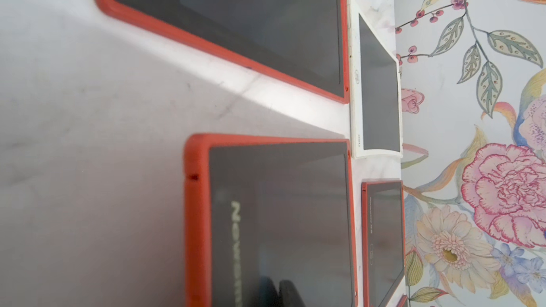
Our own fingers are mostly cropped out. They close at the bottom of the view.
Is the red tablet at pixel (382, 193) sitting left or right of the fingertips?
right

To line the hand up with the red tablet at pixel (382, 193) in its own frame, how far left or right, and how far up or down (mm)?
167 right, 114 down

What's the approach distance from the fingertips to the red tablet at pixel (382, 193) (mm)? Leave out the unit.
215

